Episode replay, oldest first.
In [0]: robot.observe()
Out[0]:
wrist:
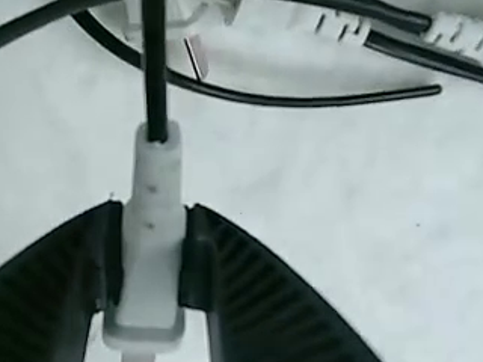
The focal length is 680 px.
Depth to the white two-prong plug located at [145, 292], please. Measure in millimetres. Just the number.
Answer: 129
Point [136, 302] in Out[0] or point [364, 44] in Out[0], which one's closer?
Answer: point [136, 302] in Out[0]
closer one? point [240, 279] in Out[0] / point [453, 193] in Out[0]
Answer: point [240, 279] in Out[0]
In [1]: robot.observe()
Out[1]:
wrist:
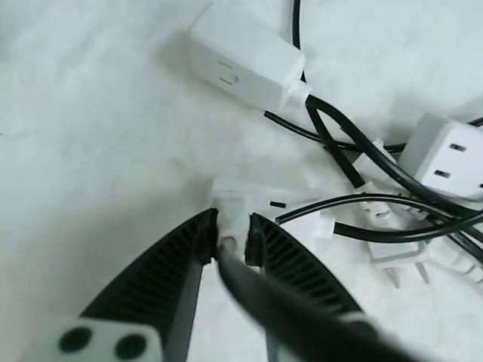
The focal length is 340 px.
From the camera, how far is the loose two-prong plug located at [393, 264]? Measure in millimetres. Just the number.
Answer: 146
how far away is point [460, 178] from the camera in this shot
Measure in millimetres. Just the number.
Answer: 139
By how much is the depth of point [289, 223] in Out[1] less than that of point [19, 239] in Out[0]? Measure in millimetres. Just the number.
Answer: 57
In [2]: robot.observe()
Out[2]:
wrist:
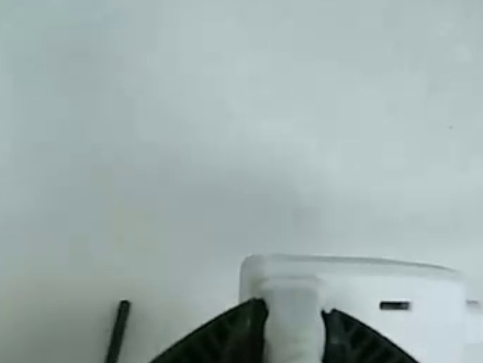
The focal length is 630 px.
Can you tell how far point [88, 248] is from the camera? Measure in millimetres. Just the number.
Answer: 222
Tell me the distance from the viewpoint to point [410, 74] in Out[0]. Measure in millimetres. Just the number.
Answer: 204
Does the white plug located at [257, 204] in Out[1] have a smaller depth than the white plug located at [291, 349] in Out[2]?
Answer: no
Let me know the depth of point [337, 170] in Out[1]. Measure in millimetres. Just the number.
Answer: 162
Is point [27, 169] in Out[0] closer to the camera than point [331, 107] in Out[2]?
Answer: yes
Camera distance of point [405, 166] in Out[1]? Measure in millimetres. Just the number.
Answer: 147
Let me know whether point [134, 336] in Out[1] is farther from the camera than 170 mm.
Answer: no
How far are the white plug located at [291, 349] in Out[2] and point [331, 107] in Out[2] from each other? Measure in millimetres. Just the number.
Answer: 153
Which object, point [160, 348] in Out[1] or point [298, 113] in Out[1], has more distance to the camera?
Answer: point [298, 113] in Out[1]
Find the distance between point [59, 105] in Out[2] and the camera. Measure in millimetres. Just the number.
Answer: 246
